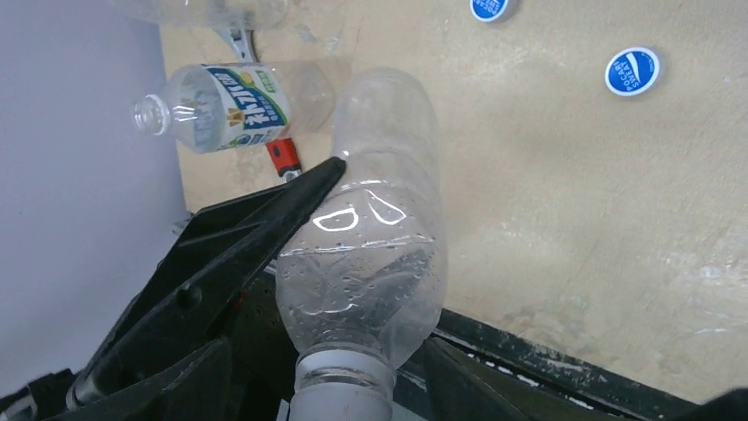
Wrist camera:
1. If I nudge the blue-topped white cap at x=633, y=69 horizontally to increase its separation from the gripper, does it move right or left?
right
2. From the camera's view, which way would the blue-topped white cap at x=633, y=69 have to be slid to move it toward the gripper, left or right?
left
3. To make 'the labelled bottle at x=362, y=259 is ___ the camera than the blue-topped white cap at x=633, y=69' true, which would you put in the blank, closer to or farther from?
closer to
4. If this photo were turned upside down, which would then appear higher in it: the labelled bottle at x=362, y=259 or the blue-topped white cap at x=633, y=69?
the labelled bottle
